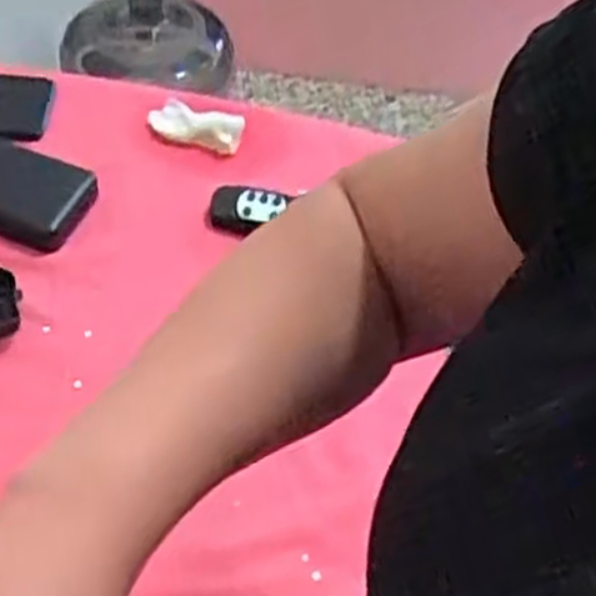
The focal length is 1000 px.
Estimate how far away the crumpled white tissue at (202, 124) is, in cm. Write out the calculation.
Edge pixels: (148, 115), (241, 138)
Physical span ≈ 7.9 cm
Span in pixels = √((241 − 148)² + (138 − 115)²) = 96 px
Distance from the camera = focal length × physical span ÷ span in pixels = 1000 × 7.9 ÷ 96 = 82.3 cm
